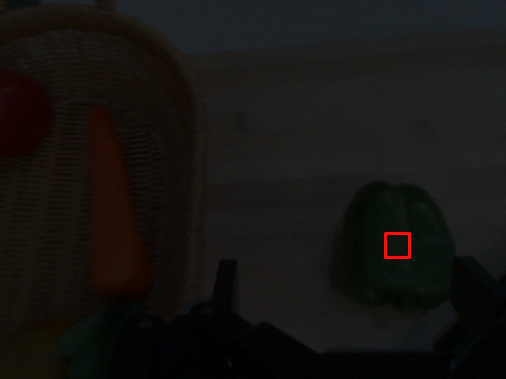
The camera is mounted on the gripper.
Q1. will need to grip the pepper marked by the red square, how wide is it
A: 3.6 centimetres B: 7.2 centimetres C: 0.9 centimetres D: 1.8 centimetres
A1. B

